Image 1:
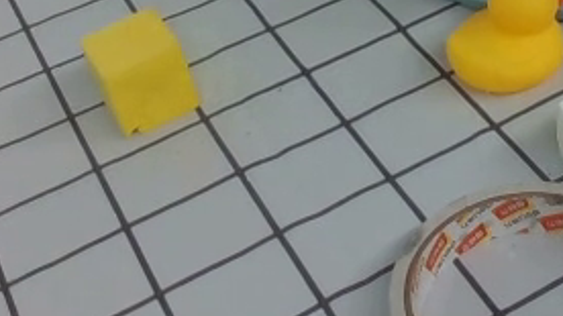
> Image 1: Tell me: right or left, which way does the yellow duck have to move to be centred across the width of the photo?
Left
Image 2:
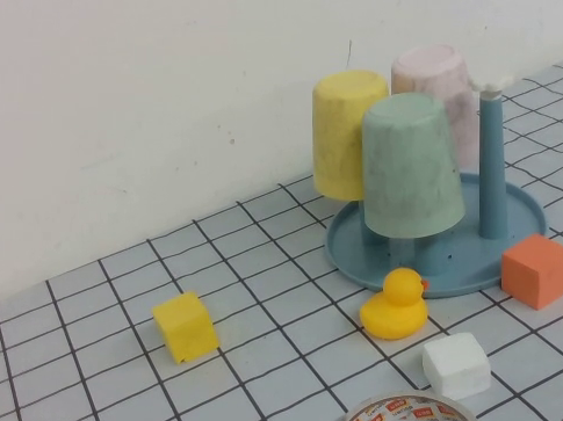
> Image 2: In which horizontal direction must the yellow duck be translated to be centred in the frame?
Left
